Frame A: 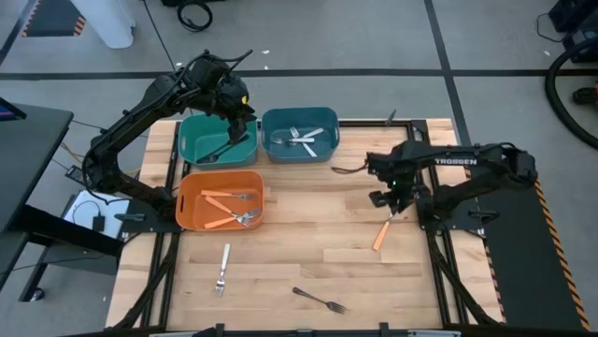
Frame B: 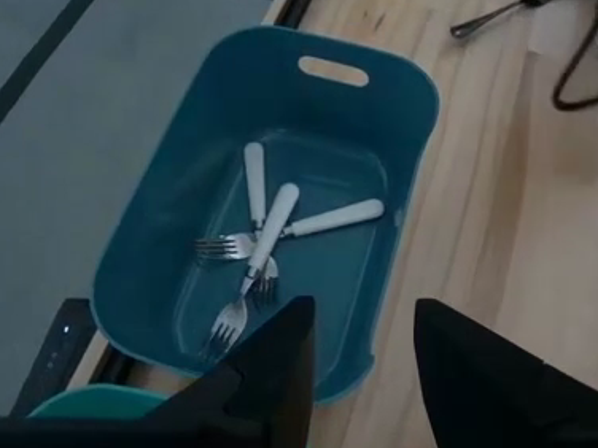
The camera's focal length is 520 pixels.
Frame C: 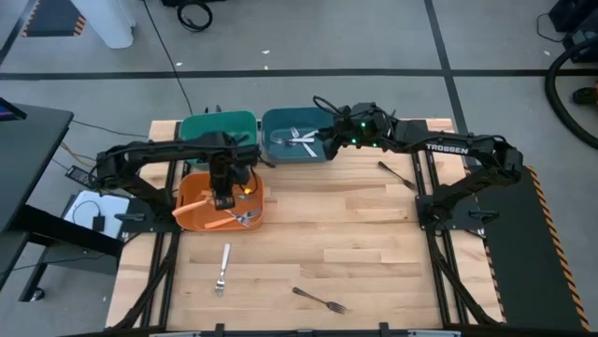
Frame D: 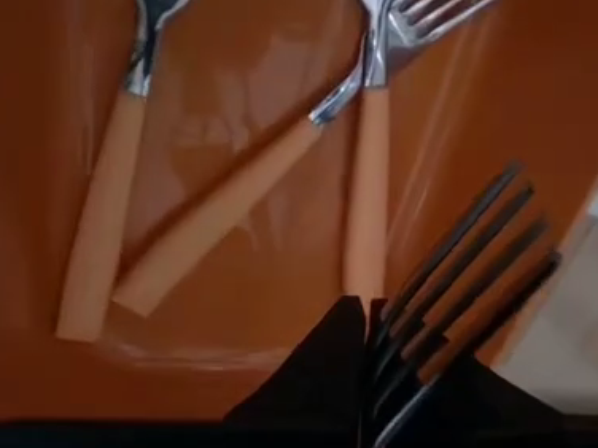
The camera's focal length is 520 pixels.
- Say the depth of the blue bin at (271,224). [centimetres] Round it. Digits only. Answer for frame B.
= 46
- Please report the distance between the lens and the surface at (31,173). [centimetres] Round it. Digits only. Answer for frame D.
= 18
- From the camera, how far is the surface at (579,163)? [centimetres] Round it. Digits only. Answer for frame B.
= 49
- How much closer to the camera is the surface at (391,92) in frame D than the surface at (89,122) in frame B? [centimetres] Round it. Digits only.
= 137
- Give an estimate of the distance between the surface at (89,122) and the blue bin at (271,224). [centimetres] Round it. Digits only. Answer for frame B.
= 130
